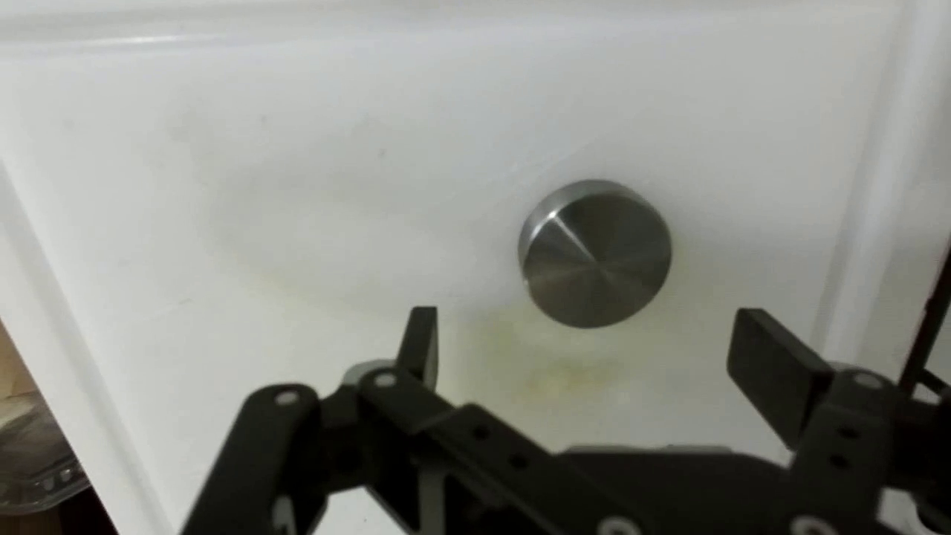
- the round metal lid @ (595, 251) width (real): 4.5 centimetres
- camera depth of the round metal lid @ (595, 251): 16.5 centimetres
